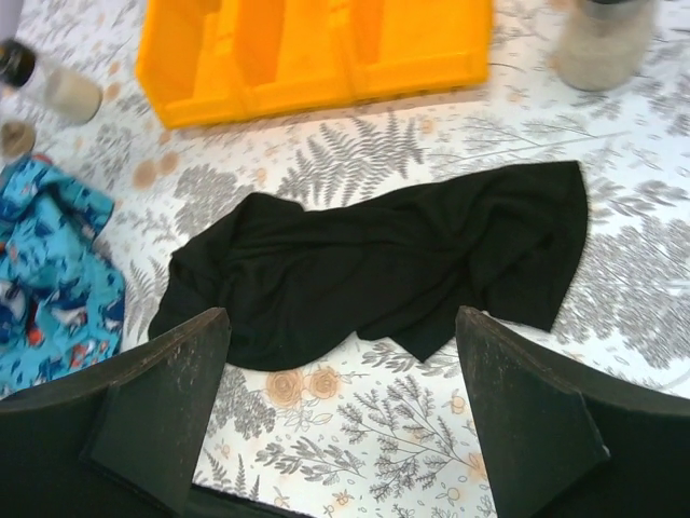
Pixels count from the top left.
What's the camera's distance to the spot at pixel [140, 70]?
[A] 22 cm [B] 45 cm
-> [B] 45 cm
At what distance from the camera does the spot at pixel [119, 422] appear?
[A] 4 cm [B] 8 cm
-> [B] 8 cm
What's the depth of the spot at pixel [343, 240] in this frame?
[A] 74 cm [B] 145 cm [C] 283 cm [D] 38 cm
-> [D] 38 cm
What's the depth of the spot at pixel [188, 42] in this frame?
[A] 91 cm [B] 51 cm
-> [B] 51 cm
Find out if the spot at pixel [429, 75] is farther than 20 cm from the camera
[A] No [B] Yes
-> [B] Yes
